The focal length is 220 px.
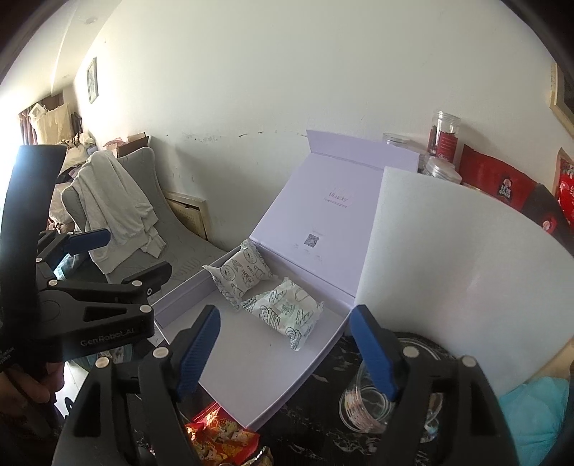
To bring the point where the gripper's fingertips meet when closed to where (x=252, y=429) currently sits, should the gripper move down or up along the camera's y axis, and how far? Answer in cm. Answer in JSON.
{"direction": "down", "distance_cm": 16.9}

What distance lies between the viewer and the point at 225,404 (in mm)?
227

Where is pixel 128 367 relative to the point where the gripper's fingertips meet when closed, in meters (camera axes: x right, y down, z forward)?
(-0.063, 0.011, -0.068)

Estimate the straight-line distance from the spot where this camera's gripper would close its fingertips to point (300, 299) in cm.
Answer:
18.9

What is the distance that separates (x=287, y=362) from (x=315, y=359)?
0.066 metres

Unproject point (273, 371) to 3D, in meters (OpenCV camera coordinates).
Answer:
(-0.016, 0.168, 0.267)

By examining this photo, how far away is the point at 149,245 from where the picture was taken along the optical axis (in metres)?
0.770

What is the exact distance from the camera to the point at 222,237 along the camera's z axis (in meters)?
0.939

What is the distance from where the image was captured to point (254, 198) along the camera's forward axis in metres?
0.714

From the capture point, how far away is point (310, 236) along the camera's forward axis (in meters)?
0.355

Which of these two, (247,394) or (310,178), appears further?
(310,178)

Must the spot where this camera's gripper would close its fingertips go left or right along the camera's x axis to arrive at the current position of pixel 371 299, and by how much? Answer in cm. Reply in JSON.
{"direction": "right", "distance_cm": 10.7}

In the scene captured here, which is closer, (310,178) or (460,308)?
(460,308)

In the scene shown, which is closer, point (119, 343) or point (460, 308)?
point (119, 343)

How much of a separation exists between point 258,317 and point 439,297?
25.7 centimetres

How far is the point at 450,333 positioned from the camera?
24.5 centimetres

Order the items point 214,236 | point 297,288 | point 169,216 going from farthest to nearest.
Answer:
point 214,236
point 169,216
point 297,288

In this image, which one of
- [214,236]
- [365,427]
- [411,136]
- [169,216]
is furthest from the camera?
[214,236]

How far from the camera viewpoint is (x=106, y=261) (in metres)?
0.599

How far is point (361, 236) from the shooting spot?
0.322 metres

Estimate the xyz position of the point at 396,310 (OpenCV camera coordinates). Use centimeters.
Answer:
(14.9, 8.4, 26.2)

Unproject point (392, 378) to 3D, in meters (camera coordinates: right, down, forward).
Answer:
(0.038, 0.047, 0.062)

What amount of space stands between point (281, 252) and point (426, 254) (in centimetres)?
22.5

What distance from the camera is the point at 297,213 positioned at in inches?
15.02

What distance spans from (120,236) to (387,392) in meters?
0.885

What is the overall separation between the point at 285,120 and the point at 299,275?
1.324 feet

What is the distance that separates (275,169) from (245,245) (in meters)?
0.326
